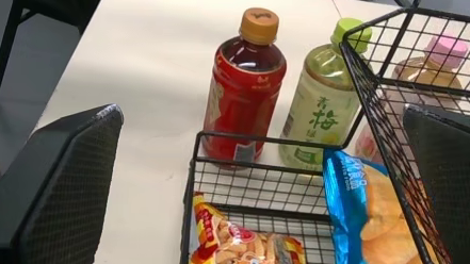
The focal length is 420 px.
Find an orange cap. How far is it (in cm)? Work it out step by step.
Pixel: (260, 22)
Edge pixels: (242, 22), (276, 30)
Size in pixels = sqrt((276 - 242)^2 + (30 - 22)^2) = 35 px
Physical size: about 2.7 cm
Depth = focal length * physical size / size in pixels = 420 * 2.7 / 35 = 32.4 cm
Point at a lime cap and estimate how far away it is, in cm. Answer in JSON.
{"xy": [360, 39], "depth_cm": 26.4}
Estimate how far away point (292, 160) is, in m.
0.39
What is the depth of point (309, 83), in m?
0.35
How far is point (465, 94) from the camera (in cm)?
28.1
